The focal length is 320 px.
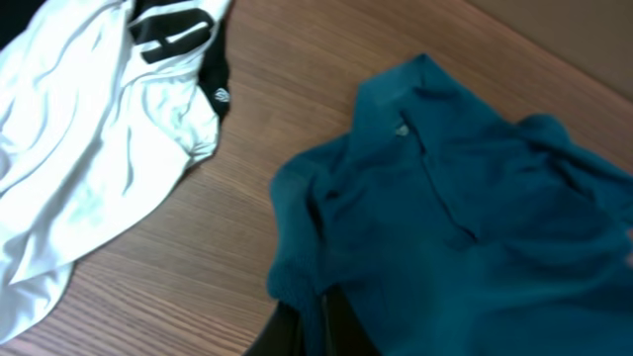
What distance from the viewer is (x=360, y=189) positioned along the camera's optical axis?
1.183ft

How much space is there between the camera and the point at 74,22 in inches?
11.59

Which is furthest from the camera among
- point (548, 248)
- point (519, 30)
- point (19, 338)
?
point (519, 30)

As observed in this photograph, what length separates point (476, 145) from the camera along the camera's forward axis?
0.393 m

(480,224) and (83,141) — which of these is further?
(480,224)

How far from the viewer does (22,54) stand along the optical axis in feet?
0.945

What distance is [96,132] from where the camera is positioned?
28.9 cm

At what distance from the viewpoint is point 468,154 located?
39.0 cm

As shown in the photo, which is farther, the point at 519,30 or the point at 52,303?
the point at 519,30

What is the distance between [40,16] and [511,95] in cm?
54.8

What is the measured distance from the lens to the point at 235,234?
331mm

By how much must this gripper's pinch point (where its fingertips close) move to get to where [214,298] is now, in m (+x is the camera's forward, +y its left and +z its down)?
(0.221, 0.101, 0.084)

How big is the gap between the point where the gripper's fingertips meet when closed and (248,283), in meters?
0.252

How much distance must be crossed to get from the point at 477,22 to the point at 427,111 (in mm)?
173

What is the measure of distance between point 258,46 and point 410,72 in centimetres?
18.7

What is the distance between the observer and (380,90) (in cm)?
38.6

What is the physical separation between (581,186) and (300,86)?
1.201 feet

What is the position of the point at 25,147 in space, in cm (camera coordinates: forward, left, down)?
(28.0, 25.7, -2.7)

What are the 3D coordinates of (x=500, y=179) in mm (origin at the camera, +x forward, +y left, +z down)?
(390, -224, 1)

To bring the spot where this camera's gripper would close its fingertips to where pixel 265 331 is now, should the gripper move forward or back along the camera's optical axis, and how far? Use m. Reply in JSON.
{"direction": "back", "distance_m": 0.032}

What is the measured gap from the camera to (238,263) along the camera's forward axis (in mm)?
327

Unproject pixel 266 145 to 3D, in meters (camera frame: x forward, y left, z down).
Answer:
(0.352, 0.056, -0.036)

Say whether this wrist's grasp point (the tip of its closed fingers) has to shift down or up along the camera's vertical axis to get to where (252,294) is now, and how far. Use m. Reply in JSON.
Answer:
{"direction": "down", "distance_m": 0.083}

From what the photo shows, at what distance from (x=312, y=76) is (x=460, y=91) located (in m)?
0.185

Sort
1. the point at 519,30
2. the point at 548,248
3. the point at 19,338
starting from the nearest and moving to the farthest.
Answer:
the point at 19,338
the point at 548,248
the point at 519,30

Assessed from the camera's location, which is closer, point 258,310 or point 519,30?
point 258,310

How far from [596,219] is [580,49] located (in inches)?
9.54
